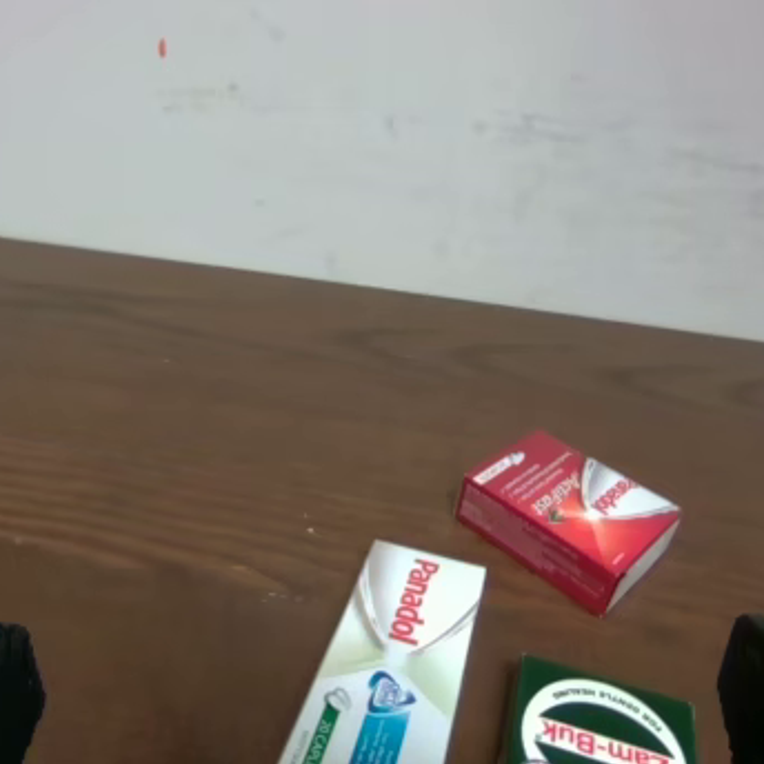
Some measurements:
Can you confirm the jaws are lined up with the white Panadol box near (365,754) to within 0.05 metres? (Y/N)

N

